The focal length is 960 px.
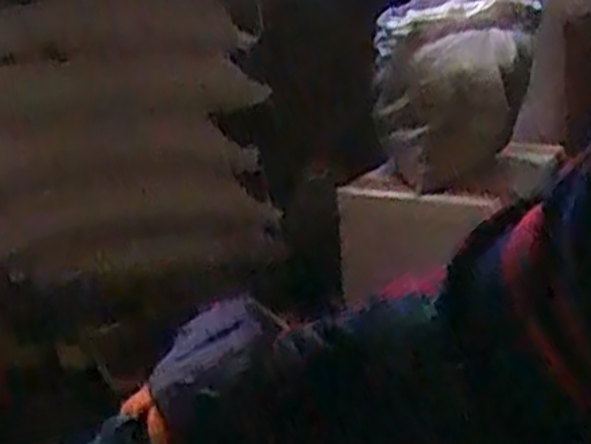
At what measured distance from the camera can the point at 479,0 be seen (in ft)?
5.715

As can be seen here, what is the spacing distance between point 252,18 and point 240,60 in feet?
0.306

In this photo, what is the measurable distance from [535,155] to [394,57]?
400mm

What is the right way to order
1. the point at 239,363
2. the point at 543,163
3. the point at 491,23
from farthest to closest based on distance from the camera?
the point at 543,163, the point at 491,23, the point at 239,363

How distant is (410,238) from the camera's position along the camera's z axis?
1857 millimetres

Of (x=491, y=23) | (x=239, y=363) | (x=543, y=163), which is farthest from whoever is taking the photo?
(x=543, y=163)

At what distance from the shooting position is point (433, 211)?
187.4cm

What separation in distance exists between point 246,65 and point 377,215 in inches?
16.28

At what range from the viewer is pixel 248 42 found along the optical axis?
1.947 meters

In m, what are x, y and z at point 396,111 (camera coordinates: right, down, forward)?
(0.194, -0.214, 1.838)

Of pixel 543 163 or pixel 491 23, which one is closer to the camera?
pixel 491 23

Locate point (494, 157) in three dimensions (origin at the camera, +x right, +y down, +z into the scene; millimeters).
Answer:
(399, -130, 1903)

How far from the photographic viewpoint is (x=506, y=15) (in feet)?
5.779

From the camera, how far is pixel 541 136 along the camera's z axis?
6.532 feet

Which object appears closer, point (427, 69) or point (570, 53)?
point (427, 69)

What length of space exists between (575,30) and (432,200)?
20.47 inches

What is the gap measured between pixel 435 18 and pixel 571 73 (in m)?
0.413

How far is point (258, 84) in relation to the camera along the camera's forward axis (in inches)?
81.37

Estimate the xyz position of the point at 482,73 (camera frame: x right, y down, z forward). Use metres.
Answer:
(0.354, -0.281, 1.795)

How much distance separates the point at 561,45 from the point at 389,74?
0.414 meters

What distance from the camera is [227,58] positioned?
1837 millimetres

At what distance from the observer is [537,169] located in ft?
6.626
